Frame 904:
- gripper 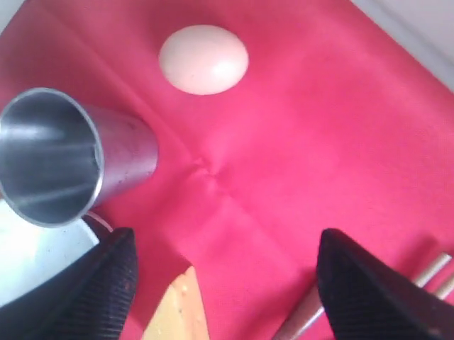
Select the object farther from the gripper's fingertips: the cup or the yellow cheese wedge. The cup.
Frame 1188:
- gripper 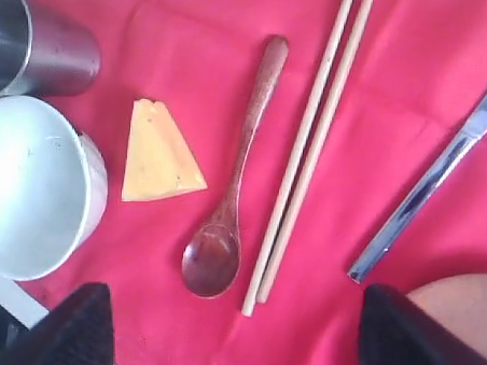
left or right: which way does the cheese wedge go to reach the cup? Left.
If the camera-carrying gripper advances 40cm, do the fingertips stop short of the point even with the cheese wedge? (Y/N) N.
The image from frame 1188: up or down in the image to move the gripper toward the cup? Up.
